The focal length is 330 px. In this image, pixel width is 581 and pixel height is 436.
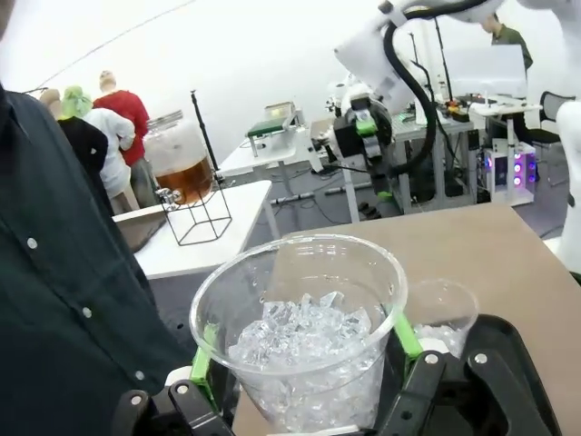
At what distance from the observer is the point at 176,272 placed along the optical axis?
81.6cm

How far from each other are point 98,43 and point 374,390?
4536mm

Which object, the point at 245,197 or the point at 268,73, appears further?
the point at 268,73

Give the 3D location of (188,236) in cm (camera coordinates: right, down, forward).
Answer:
(-31.9, 4.0, 97.8)

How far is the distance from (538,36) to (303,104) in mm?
2882

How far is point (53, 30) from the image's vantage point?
9.893ft

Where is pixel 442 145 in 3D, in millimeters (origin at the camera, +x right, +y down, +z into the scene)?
(1071, -553, 2130)

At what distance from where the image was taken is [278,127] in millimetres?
2111

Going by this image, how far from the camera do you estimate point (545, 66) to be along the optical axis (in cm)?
257.8

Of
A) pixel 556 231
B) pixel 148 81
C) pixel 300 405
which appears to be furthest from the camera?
pixel 148 81

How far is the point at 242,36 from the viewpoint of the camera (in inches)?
123.56

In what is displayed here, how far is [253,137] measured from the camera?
2155mm

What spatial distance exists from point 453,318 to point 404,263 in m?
0.309

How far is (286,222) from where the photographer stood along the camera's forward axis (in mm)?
2912

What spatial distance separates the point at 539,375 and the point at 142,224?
1224 millimetres

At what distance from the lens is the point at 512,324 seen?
0.392 metres

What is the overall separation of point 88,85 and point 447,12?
4436mm

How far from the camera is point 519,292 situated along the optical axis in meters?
0.458

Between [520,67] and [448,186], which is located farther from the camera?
[448,186]

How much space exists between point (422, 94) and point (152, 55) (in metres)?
3.750

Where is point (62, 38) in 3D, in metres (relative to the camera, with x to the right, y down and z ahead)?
(-3.057, -2.458, 3.086)

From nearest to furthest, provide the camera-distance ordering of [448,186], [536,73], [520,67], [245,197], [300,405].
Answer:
[300,405] < [245,197] < [520,67] < [448,186] < [536,73]

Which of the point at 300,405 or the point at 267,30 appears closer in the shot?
the point at 300,405
